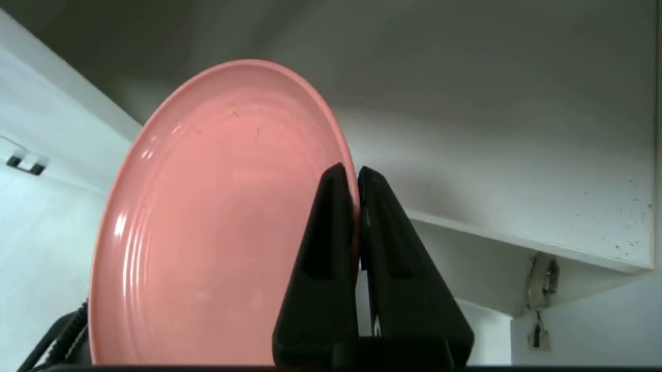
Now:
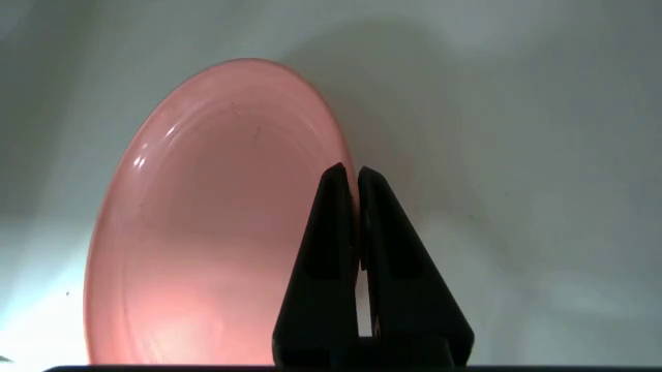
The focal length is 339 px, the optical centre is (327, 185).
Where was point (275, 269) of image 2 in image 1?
[370, 109]
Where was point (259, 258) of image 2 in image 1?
[360, 104]
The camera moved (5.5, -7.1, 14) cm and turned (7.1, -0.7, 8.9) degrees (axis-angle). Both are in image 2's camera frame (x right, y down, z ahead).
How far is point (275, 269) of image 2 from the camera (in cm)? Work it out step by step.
Same point in image 1: (370, 109)
Lens distortion: small
With the camera's turn undone = (370, 109) rotated by (-7.1, 0.7, -8.9) degrees = (364, 146)
Parallax in y = 146 − 269 = -123 px
Pixels from centre = 146 − 185 = -39 px
Depth = (focal length × move down − pixels from centre × move ahead) / parallax = (339 × (-7.1) − (-39) × 14) / (-123) = (-2406.9 − (-546)) / (-123) = -1860.9 / (-123) = 15.1 cm
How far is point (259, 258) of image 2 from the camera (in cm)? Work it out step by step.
Same point in image 1: (360, 104)
Lens distortion: small
With the camera's turn undone = (360, 104) rotated by (-7.1, 0.7, -8.9) degrees = (354, 143)
Parallax in y = 143 − 258 = -115 px
Pixels from centre = 143 − 185 = -42 px
Depth = (focal length × move down − pixels from centre × move ahead) / parallax = (339 × (-7.1) − (-42) × 14) / (-115) = (-2406.9 − (-588)) / (-115) = -1818.9 / (-115) = 15.8 cm
